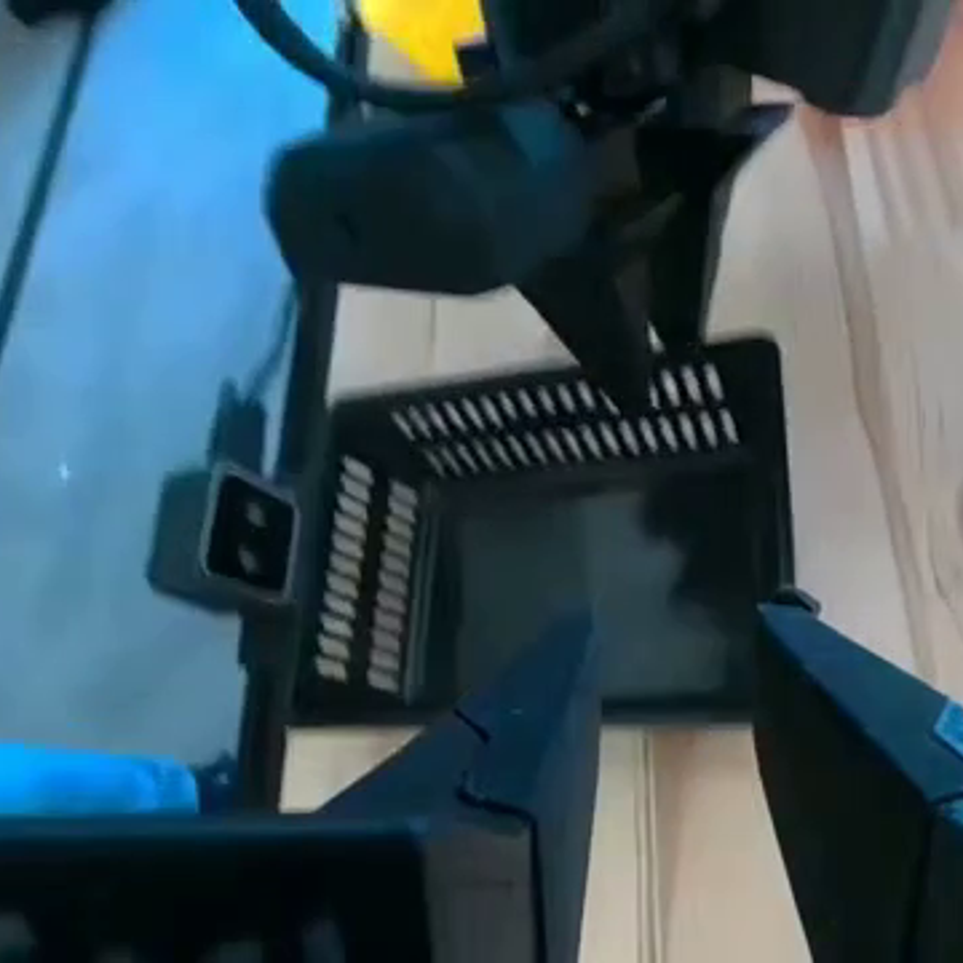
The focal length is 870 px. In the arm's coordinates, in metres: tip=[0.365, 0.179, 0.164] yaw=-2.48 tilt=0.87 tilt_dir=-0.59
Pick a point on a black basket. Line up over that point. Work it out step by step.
Black basket: pixel (522, 506)
Where the gripper would land: (839, 792)
Error right in the image ~ -0.101 m
Error up in the image ~ 0.104 m
Image right, in the arm's axes = (cos(yaw), sin(yaw)) = (cos(-2.48), sin(-2.48)) = (-0.789, -0.614)
Image up, in the arm's axes = (-sin(yaw), cos(yaw)) = (0.614, -0.789)
Move = error right * image right + error up * image up = -0.101 * (-0.789, -0.614) + 0.104 * (0.614, -0.789) = (0.144, -0.020) m
Goal = tip + move = (0.365, 0.179) + (0.144, -0.020) = (0.509, 0.159) m
Length of the move = sqrt(0.144**2 + (-0.020)**2) = 0.145 m
Already lined up (within 0.02 m)? 0.145 >= 0.02, so no
